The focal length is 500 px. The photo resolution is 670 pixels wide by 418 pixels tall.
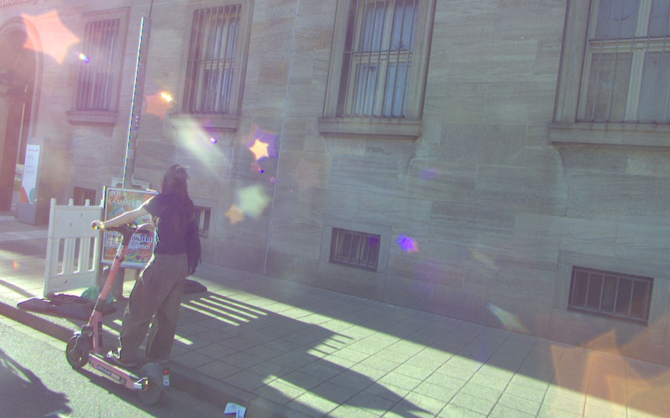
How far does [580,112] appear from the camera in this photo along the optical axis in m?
6.44

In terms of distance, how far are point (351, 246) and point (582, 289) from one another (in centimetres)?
318

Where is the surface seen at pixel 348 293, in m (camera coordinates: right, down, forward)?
(0.19, 1.23, 7.57)

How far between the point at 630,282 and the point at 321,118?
4.73 meters

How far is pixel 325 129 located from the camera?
783cm

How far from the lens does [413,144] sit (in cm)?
724

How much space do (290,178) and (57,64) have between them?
7290mm

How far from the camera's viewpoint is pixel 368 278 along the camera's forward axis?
744 centimetres

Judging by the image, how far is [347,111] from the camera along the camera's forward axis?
7951 millimetres

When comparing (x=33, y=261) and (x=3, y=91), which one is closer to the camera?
(x=33, y=261)

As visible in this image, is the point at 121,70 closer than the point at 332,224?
No

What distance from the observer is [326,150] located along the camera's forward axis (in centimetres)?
791

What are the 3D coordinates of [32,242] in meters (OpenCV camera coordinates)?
(-5.81, 0.62, 9.29)

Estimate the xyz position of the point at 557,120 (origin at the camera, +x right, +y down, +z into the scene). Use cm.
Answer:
(276, -106, 636)

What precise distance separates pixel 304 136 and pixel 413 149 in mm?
1883

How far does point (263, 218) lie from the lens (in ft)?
27.6

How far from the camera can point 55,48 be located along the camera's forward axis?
11.6m

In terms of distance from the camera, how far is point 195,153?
925cm

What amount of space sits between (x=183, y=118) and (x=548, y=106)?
622 centimetres

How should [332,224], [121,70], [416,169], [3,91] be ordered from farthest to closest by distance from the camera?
[3,91]
[121,70]
[332,224]
[416,169]

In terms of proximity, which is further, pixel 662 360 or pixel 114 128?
pixel 114 128

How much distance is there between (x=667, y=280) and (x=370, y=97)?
456cm

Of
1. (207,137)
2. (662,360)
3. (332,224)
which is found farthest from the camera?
(207,137)
